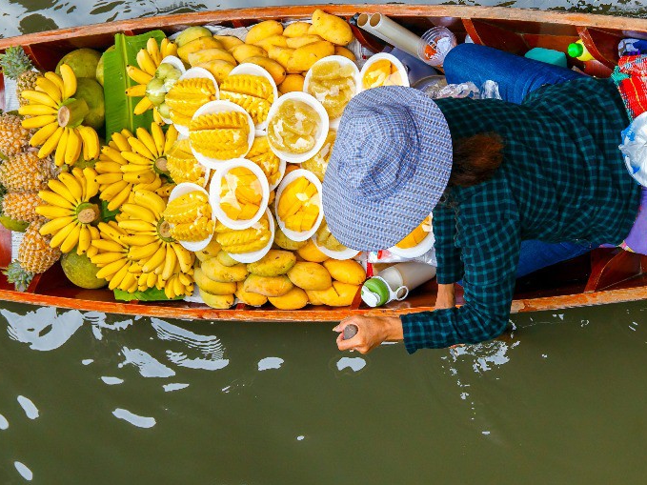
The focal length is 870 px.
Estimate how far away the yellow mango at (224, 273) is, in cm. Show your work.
Opposite edges: (194, 275), (247, 275)
Real size ≈ 24.3 cm
Size in pixels = 247 - 194 = 53 px
Distance from the camera = focal length × real size / size in pixels = 870 × 24.3 / 53 = 398.9 cm
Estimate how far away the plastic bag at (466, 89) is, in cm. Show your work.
Opposite edges: (421, 89), (499, 87)
Real size ≈ 33.6 cm
Size in pixels = √((499 - 421)² + (89 - 87)²) = 78 px
Distance from the camera = focal length × real size / size in pixels = 870 × 33.6 / 78 = 374.8 cm
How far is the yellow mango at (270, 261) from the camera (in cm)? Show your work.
Opposite edges: (248, 264), (295, 263)
Real size ≈ 20.7 cm
Size in pixels = √((295 - 248)² + (264 - 263)²) = 47 px
Distance from the camera = focal length × real size / size in pixels = 870 × 20.7 / 47 = 383.2 cm
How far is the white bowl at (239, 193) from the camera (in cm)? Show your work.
Opposite edges: (239, 158), (239, 229)
Real size ≈ 31.0 cm
Size in pixels = 229 - 158 = 71 px
Distance from the camera = focal length × real size / size in pixels = 870 × 31.0 / 71 = 379.9 cm
